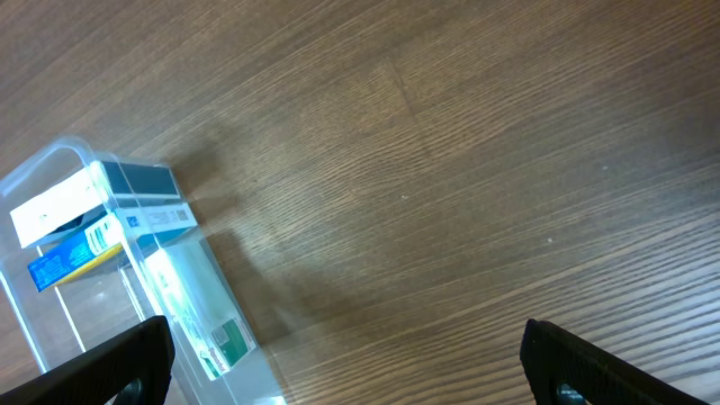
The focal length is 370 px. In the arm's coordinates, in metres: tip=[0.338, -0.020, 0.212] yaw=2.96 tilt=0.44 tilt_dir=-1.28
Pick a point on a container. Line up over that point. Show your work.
Container: at (161, 279)
Going straight down, the gripper lands at: (413, 231)
Error right in the image ~ -0.202 m
Error up in the image ~ -0.038 m
Image right, in the arm's axes = (cos(yaw), sin(yaw)) = (cos(2.96), sin(2.96)) = (-0.984, 0.181)
Image up, in the arm's axes = (-sin(yaw), cos(yaw)) = (-0.181, -0.984)
Move = error right * image right + error up * image up = -0.202 * (-0.984, 0.181) + (-0.038) * (-0.181, -0.984) = (0.206, 0.001) m
Goal = tip + move = (0.338, -0.020) + (0.206, 0.001) = (0.544, -0.019) m
Distance to move = sqrt(0.206**2 + 0.001**2) = 0.206 m
Lined up to begin with (within 0.02 m)? 0.206 >= 0.02, so no
